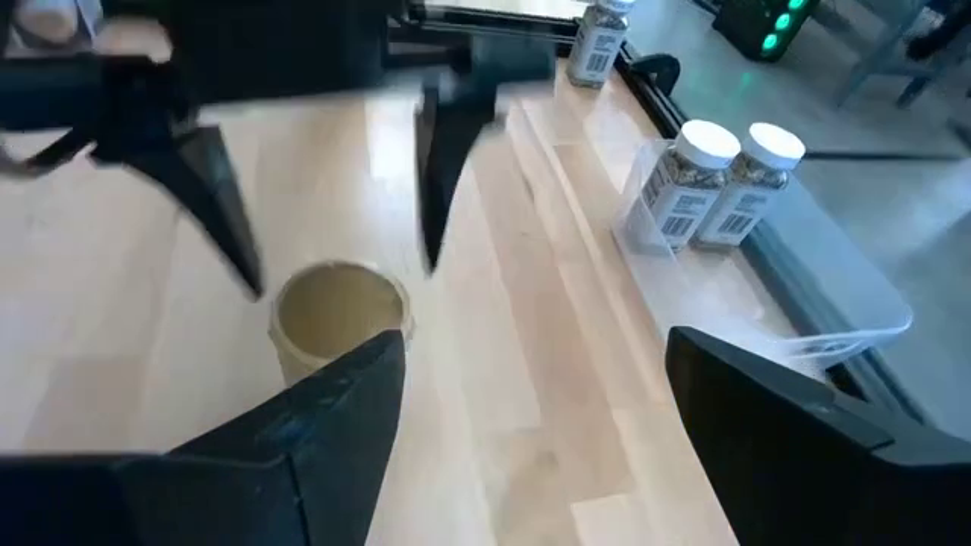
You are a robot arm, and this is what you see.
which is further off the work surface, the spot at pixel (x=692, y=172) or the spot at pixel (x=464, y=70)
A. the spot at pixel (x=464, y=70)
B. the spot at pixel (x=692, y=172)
A
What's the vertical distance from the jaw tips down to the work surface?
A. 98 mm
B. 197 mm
B
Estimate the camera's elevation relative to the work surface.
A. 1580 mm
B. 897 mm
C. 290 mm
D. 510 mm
C
